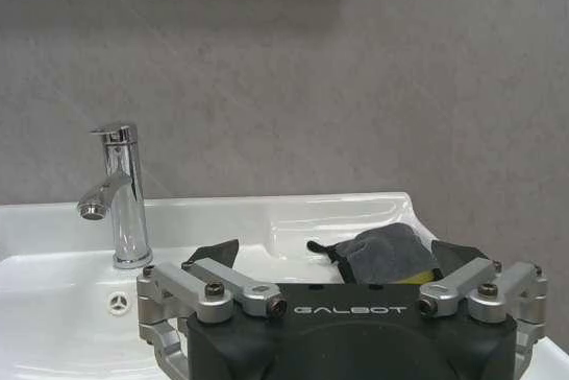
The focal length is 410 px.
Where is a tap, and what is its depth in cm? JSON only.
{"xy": [120, 148], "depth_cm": 49.9}
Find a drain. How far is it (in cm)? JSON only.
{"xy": [118, 302], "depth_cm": 49.2}
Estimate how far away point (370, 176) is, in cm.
64.5
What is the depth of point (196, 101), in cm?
59.0
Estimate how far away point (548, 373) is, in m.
0.294
